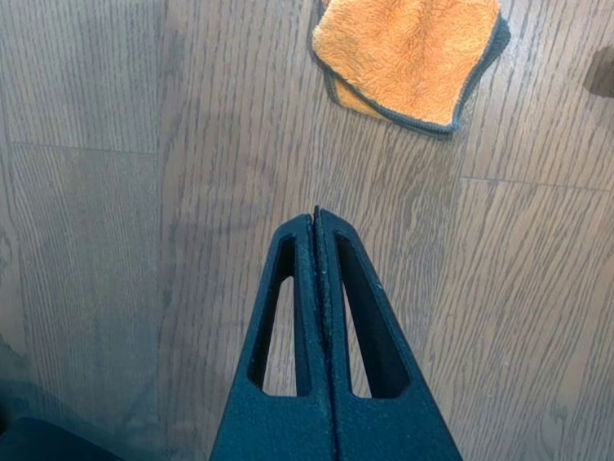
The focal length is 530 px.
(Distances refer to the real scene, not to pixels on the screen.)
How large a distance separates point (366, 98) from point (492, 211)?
0.505ft

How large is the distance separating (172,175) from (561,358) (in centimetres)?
40.5

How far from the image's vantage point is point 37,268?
1.525ft

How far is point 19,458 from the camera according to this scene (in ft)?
1.43

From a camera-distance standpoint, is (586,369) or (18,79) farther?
(586,369)

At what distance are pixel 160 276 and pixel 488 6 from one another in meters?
0.34

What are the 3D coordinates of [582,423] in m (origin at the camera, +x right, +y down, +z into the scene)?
(0.279, 0.197, 0.541)

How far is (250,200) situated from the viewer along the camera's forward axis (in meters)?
0.45

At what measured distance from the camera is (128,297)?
47.6 centimetres

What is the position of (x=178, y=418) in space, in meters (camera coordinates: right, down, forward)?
(-0.133, 0.192, 0.518)

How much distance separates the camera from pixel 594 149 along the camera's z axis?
0.45 metres

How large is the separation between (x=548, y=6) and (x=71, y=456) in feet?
1.87

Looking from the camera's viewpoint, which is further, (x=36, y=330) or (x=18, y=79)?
(x=36, y=330)

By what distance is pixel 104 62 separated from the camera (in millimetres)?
413

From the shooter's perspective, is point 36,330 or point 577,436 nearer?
point 36,330

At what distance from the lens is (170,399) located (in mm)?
511

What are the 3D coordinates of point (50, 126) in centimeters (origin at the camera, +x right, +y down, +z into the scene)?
(-21.6, -8.7, 42.7)

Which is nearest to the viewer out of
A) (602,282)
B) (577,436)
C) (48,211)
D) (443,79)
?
(443,79)

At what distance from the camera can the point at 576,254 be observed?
18.92 inches

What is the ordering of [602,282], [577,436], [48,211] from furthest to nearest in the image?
1. [577,436]
2. [602,282]
3. [48,211]

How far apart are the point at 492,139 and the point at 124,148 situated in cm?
30.6

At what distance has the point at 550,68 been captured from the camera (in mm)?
429

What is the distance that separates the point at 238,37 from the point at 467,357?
0.36 meters
